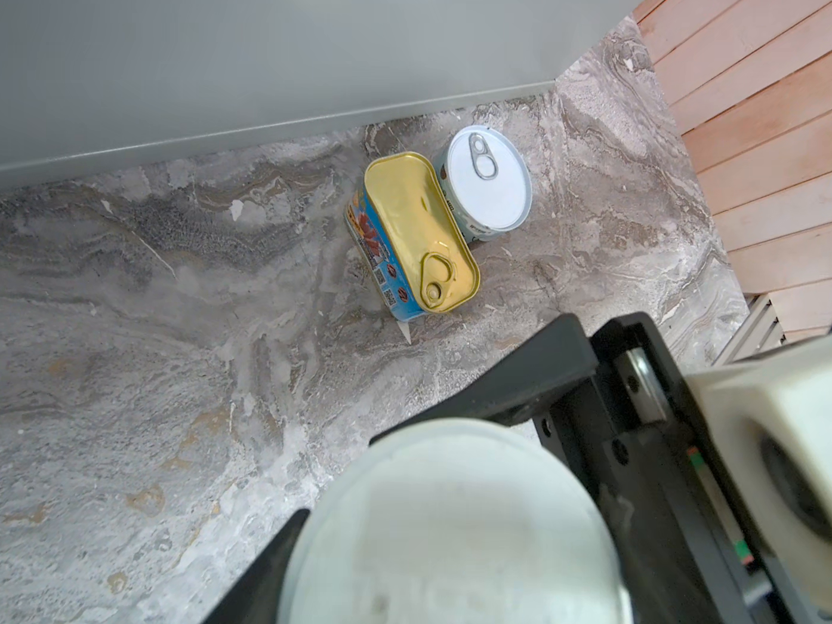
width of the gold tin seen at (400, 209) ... 6.4 centimetres.
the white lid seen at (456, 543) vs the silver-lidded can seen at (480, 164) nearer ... The white lid.
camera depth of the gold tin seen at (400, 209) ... 26.0 centimetres.
